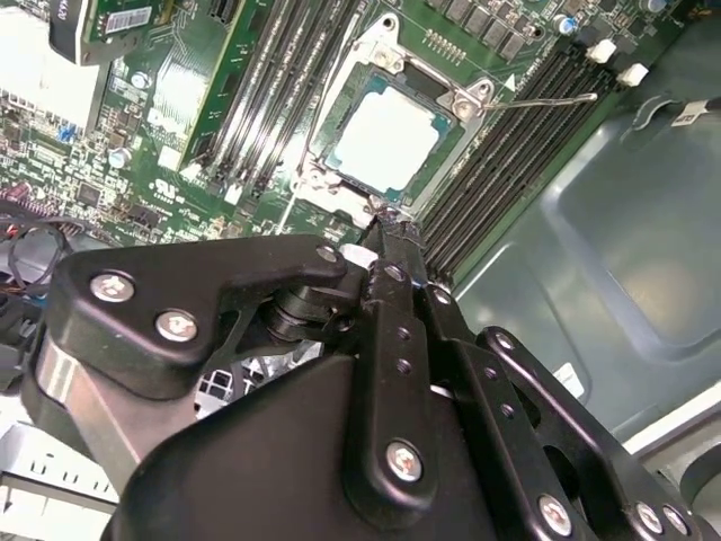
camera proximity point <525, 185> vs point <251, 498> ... Point <251, 498>.
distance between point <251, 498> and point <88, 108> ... 9.2in.
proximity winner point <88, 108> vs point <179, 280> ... Point <179, 280>.
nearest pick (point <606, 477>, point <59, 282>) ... Point <59, 282>.
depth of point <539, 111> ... 8.8in.
